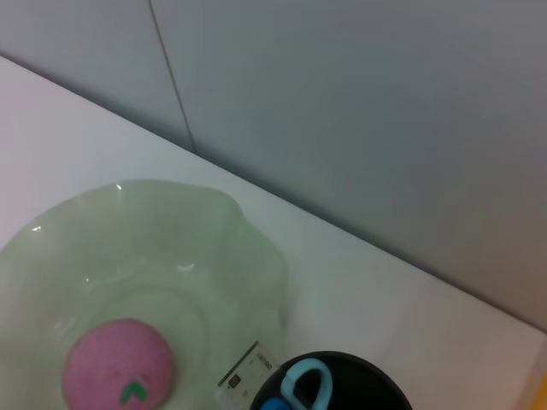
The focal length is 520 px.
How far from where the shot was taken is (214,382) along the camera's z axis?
1.169 feet

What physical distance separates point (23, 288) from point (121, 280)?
68mm

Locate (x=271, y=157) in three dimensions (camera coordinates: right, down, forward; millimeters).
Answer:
(-7, -40, 418)

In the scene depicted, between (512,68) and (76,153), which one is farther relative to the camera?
(76,153)

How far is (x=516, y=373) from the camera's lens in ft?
1.153

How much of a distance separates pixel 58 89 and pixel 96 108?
2.09 inches

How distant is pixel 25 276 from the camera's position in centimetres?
36.6

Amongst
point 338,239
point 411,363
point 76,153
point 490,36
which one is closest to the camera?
point 490,36

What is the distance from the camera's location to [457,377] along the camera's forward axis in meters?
0.353

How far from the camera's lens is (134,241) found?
1.322 feet

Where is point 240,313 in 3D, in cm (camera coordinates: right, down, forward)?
(-2.8, 7.8, 37.6)

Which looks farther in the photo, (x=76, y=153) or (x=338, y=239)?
(x=76, y=153)

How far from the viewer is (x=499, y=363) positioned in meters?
0.356

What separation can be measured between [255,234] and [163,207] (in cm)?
7.7

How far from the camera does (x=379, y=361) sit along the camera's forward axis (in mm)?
361

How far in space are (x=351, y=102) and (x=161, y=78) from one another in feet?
0.604

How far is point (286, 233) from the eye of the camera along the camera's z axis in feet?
1.382

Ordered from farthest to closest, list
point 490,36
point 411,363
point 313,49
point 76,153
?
point 76,153, point 411,363, point 313,49, point 490,36

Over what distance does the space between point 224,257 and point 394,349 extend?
13.9cm

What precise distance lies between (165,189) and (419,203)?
18.5 centimetres

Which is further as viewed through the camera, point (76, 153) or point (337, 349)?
point (76, 153)

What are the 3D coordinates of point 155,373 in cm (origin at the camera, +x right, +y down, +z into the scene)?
(-7.6, 10.3, 32.2)

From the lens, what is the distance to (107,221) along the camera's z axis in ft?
1.290
